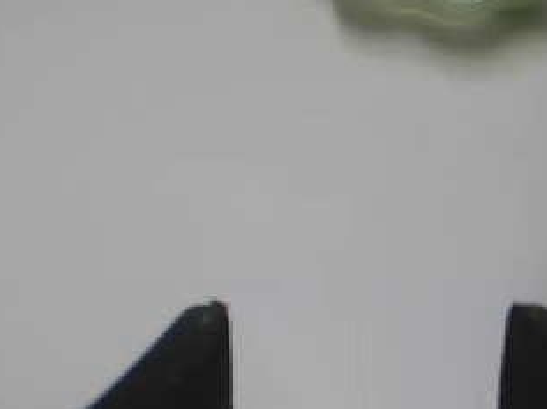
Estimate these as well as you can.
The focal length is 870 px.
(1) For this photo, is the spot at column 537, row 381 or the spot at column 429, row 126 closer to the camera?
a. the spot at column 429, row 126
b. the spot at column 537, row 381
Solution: b. the spot at column 537, row 381
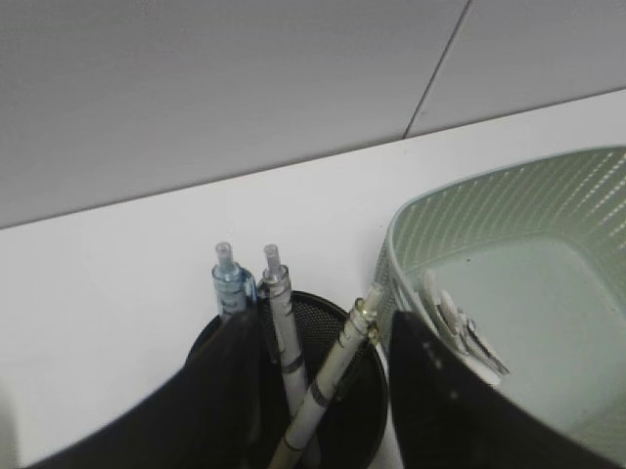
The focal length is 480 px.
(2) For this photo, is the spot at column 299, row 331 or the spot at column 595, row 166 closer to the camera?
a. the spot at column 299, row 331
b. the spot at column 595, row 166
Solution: a. the spot at column 299, row 331
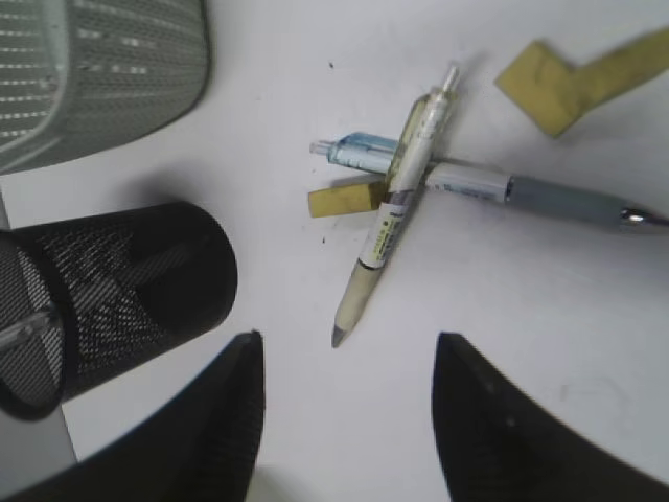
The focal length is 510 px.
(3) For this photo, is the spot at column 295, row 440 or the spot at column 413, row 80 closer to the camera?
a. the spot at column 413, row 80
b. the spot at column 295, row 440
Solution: a. the spot at column 413, row 80
